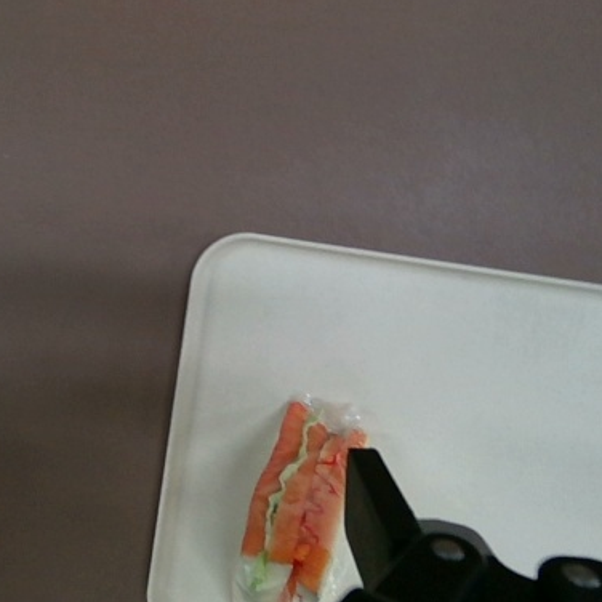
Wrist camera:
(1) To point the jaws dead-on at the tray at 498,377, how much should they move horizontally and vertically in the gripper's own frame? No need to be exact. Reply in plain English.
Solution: Move 18cm to the right and 5cm down.
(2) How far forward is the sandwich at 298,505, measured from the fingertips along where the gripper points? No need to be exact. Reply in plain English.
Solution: The sandwich at 298,505: 17cm.
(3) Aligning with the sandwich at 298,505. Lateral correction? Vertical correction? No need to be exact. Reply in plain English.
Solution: Approximately 6cm to the right and 12cm down.
